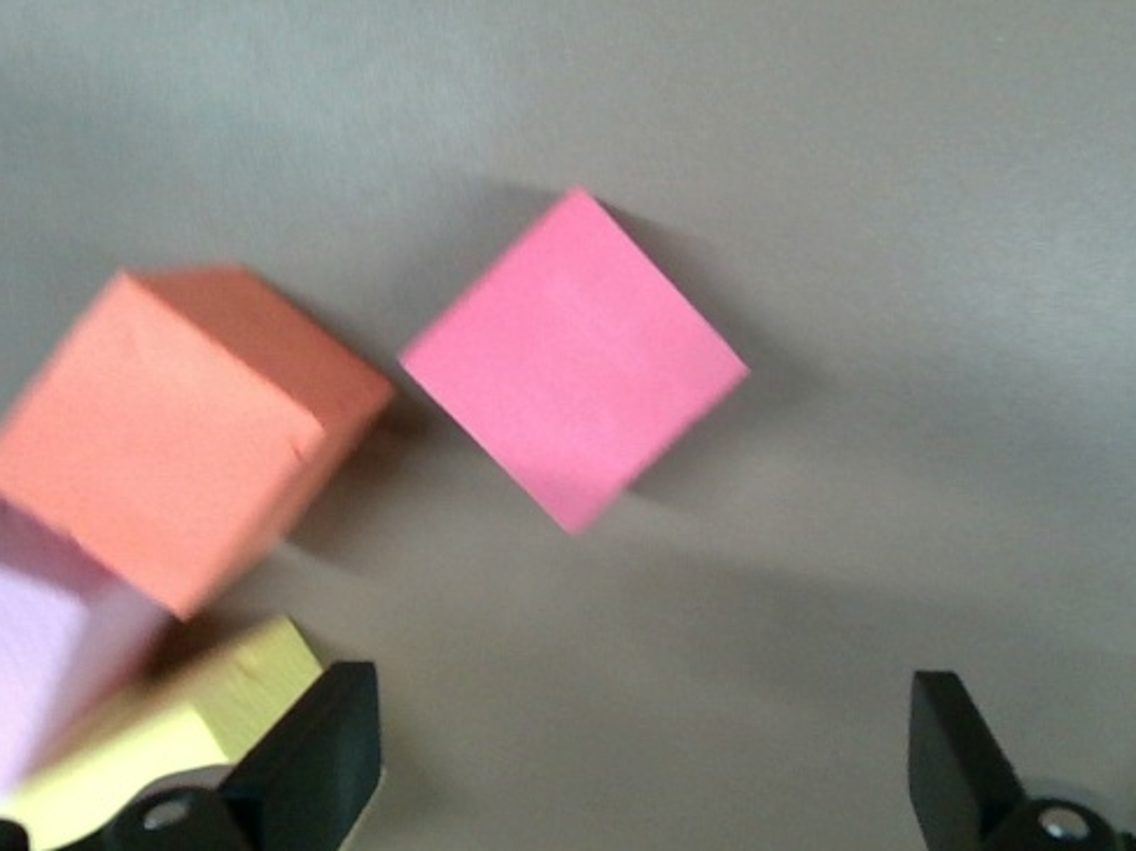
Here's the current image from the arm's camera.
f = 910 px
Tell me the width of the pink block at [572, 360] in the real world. 2.3 inches
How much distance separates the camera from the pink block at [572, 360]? 8.5 inches
